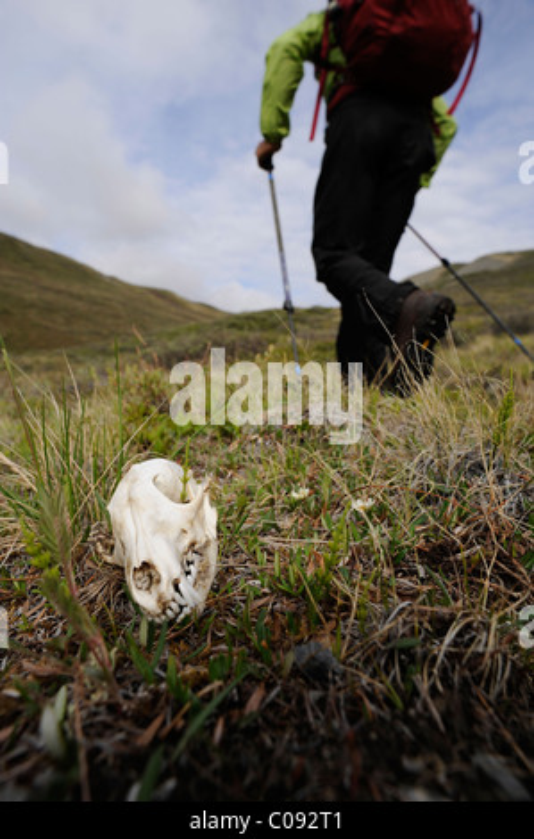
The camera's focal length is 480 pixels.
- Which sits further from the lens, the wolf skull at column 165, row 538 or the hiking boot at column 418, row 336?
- The hiking boot
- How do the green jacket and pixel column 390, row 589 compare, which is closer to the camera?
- Pixel column 390, row 589
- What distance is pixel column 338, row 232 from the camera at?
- 1324 mm
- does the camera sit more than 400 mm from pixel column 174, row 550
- Yes
